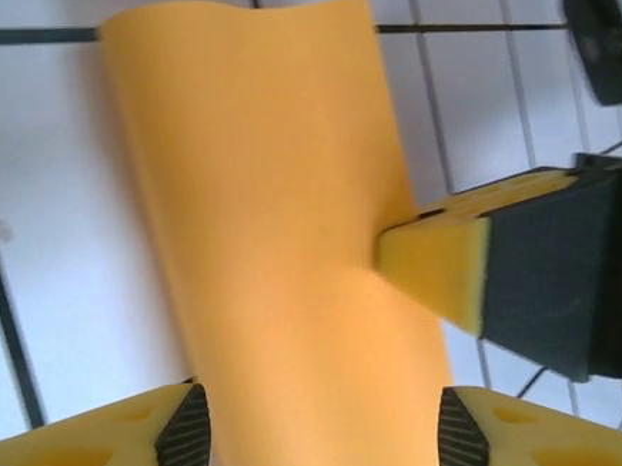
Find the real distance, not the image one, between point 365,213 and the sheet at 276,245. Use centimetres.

Roughly 3.6 cm in a straight line.

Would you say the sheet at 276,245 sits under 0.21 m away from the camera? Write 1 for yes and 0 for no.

1

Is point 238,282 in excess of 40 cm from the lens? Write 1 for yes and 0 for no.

0

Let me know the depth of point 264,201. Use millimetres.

Its depth is about 161 mm.

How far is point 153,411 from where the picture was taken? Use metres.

Estimated at 0.081 m.

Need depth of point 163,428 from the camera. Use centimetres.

Around 7.7 cm.

